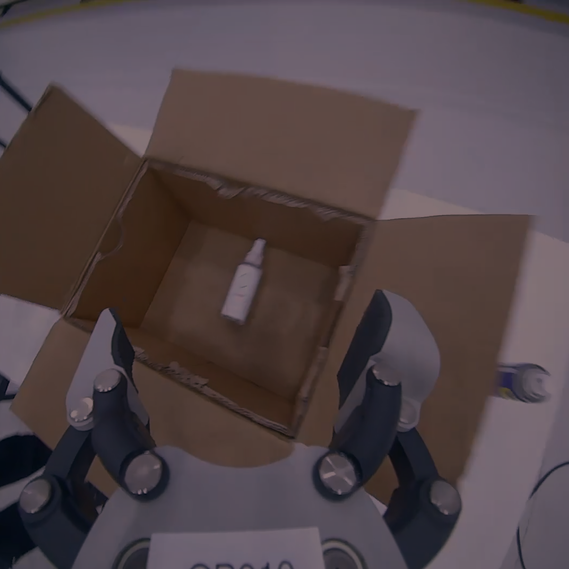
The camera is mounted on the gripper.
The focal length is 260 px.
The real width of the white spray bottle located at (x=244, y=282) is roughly 1.6 in.
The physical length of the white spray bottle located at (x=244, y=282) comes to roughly 5.4 in.
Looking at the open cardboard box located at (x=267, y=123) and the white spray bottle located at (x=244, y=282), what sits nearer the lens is the open cardboard box.
